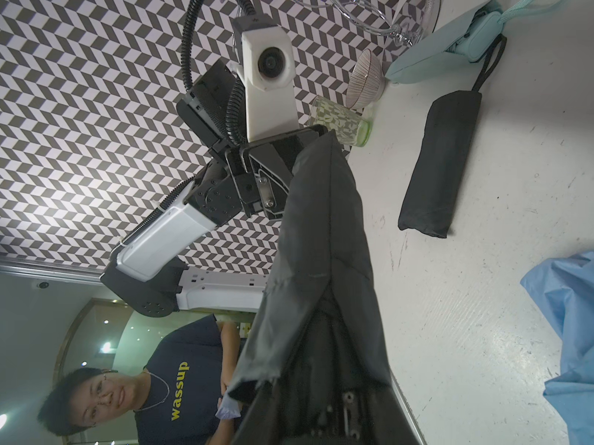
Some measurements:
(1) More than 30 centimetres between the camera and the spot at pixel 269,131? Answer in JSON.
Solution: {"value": false}
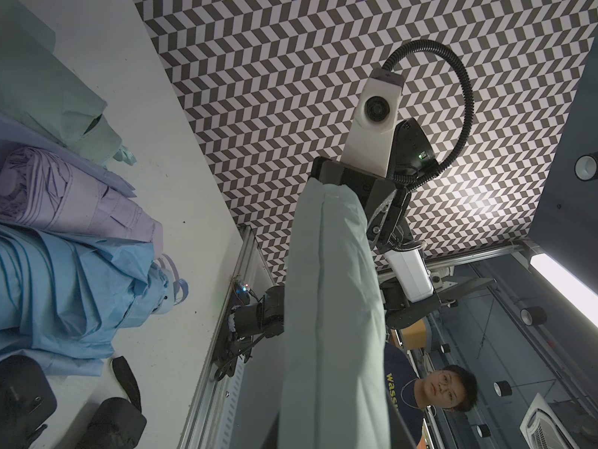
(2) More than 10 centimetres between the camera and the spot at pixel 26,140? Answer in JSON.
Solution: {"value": true}
